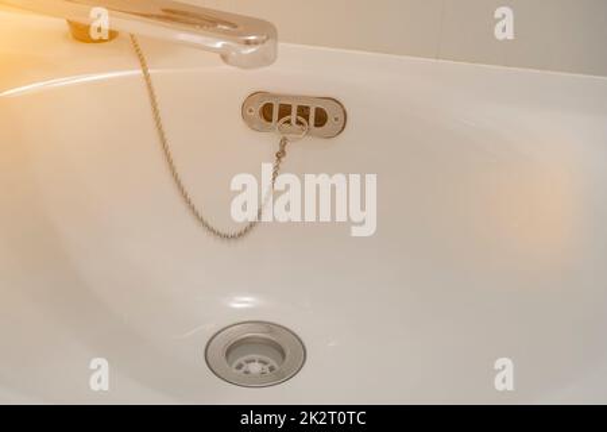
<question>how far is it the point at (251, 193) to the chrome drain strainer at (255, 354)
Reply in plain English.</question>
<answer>They're about 12.8 cm apart.</answer>
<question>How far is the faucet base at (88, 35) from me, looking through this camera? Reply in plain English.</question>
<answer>It's about 87.7 cm away.</answer>
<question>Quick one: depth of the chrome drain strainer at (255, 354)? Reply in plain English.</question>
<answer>Around 88.5 cm.</answer>
